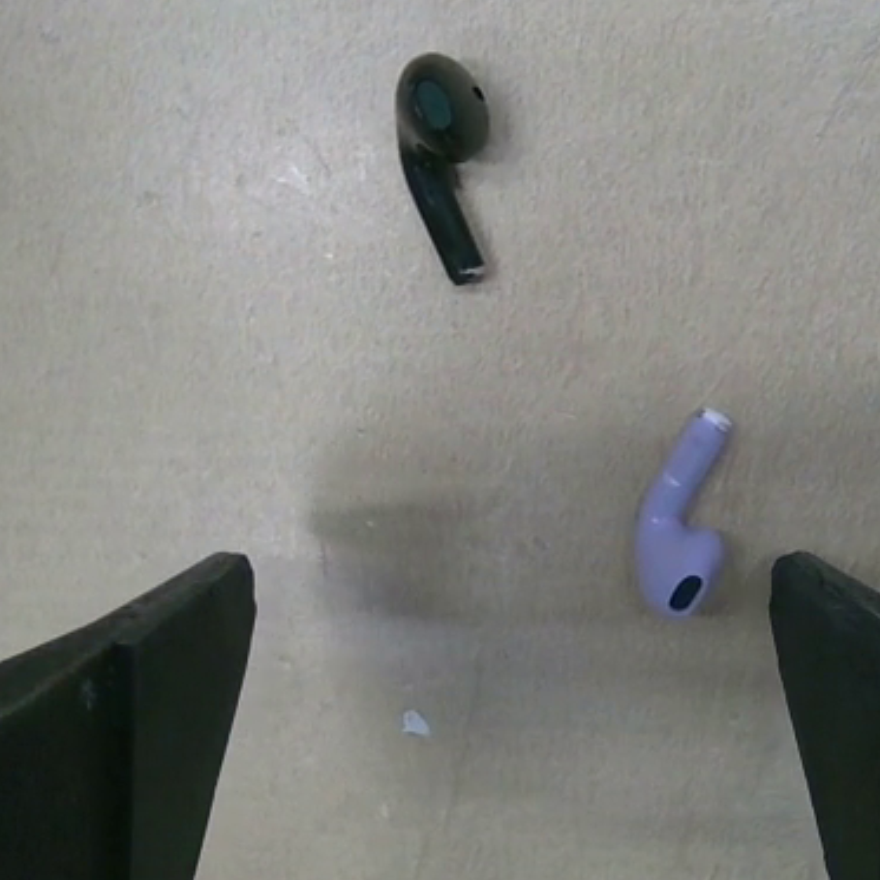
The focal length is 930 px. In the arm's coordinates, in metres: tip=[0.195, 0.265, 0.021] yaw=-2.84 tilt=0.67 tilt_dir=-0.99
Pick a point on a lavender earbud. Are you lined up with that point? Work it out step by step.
Lavender earbud: at (678, 557)
Going straight down, the gripper lands at: (525, 553)
Error right in the picture ≈ 0.027 m
Error up in the picture ≈ 0.001 m
Picture right, in the arm's axes = (cos(yaw), sin(yaw)) = (cos(-2.84), sin(-2.84)) = (-0.955, -0.297)
Picture up, in the arm's axes = (-sin(yaw), cos(yaw)) = (0.297, -0.955)
Move = error right * picture right + error up * picture up = 0.027 * (-0.955, -0.297) + 0.001 * (0.297, -0.955) = (-0.025, -0.009) m
Target = tip + move = (0.195, 0.265) + (-0.025, -0.009) = (0.170, 0.256) m
Distance to move = sqrt((-0.025)^2 + (-0.009)^2) = 0.027 m
Lined up (within 0.02 m)? 0.027 >= 0.02, so no
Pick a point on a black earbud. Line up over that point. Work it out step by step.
Black earbud: at (442, 104)
Going straight down, the gripper lands at: (525, 553)
Error right in the picture ≈ -0.007 m
Error up in the picture ≈ 0.070 m
Picture right, in the arm's axes = (cos(yaw), sin(yaw)) = (cos(-2.84), sin(-2.84)) = (-0.955, -0.297)
Picture up, in the arm's axes = (-sin(yaw), cos(yaw)) = (0.297, -0.955)
Move = error right * picture right + error up * picture up = -0.007 * (-0.955, -0.297) + 0.070 * (0.297, -0.955) = (0.027, -0.065) m
Target = tip + move = (0.195, 0.265) + (0.027, -0.065) = (0.222, 0.200) m
Distance to move = sqrt(0.027^2 + (-0.065)^2) = 0.070 m
Lined up before moving (within 0.02 m)? 0.070 >= 0.02, so no
